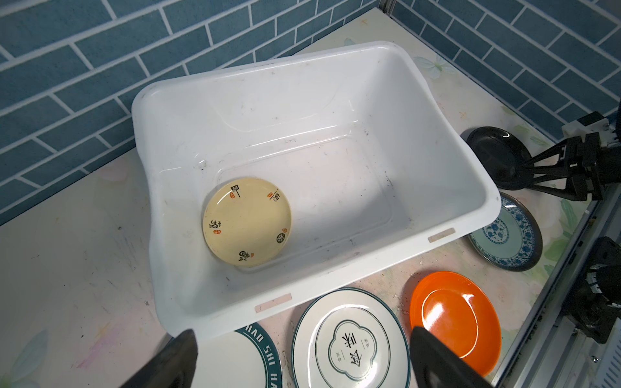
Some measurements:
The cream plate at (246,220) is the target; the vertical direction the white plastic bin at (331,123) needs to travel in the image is down.
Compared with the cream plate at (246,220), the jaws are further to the right in the image.
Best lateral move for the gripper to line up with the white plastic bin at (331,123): right.
